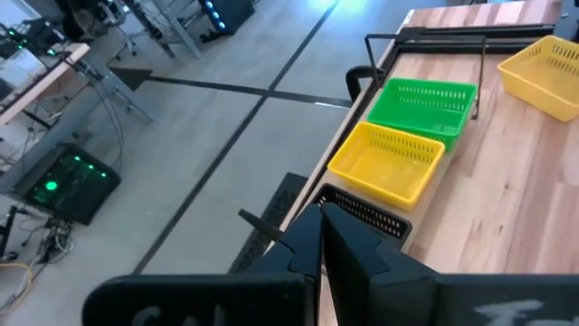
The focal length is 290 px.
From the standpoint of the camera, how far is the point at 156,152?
8.348 feet

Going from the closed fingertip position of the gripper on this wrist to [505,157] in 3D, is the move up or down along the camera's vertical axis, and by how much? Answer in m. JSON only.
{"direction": "up", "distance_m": 0.035}

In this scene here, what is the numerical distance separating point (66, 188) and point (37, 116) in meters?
1.851

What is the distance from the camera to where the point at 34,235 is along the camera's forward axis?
2553mm

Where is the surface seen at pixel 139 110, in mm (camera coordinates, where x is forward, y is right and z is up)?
(2821, -1477, 542)

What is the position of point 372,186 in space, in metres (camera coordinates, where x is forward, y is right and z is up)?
(0.452, 0.123, -0.031)

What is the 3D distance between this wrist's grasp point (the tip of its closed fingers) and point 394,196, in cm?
35.1

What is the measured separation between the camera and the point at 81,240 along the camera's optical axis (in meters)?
2.265

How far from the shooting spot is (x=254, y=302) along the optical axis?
0.036 metres

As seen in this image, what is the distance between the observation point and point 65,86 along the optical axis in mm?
3448

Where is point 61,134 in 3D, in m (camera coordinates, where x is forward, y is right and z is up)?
(2.333, -1.854, 0.254)

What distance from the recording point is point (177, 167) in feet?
7.571

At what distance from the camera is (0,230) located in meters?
2.523

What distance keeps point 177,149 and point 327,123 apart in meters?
1.300

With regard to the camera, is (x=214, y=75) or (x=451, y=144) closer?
(x=451, y=144)

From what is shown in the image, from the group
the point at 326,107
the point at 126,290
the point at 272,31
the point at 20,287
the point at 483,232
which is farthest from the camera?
the point at 272,31

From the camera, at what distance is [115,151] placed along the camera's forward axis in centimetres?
283.3

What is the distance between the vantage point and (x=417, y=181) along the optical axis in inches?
19.29

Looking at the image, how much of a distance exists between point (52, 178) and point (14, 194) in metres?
0.255

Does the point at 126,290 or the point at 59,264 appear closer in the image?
the point at 126,290

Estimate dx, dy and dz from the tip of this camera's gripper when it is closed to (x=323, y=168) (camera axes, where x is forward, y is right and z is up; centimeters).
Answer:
(51.5, 5.6, 1.3)

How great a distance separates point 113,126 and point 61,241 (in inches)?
52.30

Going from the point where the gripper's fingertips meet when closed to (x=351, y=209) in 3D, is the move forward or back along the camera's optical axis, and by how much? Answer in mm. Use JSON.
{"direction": "forward", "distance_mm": 385}

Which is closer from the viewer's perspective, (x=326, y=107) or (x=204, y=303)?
(x=204, y=303)

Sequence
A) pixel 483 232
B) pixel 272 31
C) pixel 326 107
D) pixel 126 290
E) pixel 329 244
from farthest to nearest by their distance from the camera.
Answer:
pixel 272 31 → pixel 326 107 → pixel 483 232 → pixel 329 244 → pixel 126 290

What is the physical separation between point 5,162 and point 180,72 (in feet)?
5.709

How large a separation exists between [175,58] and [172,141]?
1554 mm
